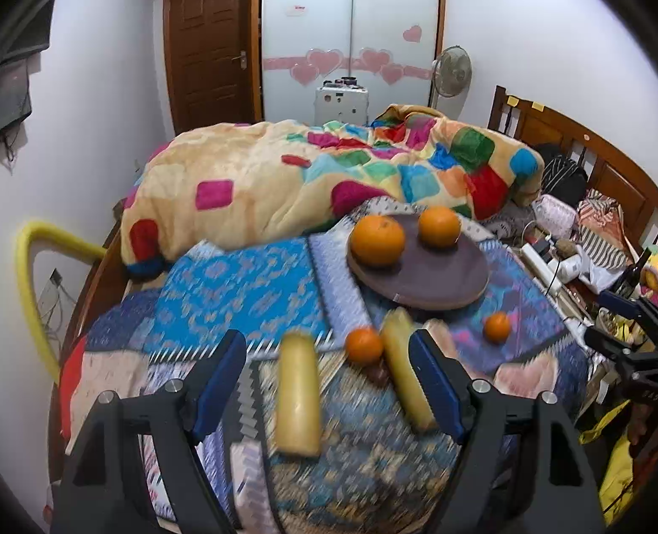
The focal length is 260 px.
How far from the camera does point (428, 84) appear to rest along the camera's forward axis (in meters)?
1.748

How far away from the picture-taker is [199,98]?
192.9 cm

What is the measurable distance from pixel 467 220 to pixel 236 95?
8.270 feet

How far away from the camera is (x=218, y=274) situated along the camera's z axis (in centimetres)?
32.4

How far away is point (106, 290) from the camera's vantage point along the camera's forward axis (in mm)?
432

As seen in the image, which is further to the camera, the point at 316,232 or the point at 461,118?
the point at 461,118

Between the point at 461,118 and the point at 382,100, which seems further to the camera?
the point at 382,100

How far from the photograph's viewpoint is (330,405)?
20.5 centimetres

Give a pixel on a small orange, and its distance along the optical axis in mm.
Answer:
[363, 345], 220 mm

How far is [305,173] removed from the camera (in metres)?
0.614

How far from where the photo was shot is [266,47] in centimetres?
137.9

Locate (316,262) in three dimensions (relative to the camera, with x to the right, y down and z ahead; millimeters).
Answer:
(-16, -5, 345)

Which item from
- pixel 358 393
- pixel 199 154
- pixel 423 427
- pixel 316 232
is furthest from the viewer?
pixel 199 154

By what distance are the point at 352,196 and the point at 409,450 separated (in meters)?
0.458

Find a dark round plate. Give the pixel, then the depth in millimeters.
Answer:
[433,280], 313 millimeters

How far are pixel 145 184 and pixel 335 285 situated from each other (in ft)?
1.968

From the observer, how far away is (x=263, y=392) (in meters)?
0.213

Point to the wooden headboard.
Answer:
[581,153]

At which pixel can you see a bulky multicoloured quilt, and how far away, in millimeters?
(327, 178), 532 millimeters

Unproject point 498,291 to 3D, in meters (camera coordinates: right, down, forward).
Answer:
(0.233, 0.034, 0.302)

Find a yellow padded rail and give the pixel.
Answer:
(23, 280)

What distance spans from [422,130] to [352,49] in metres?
1.356
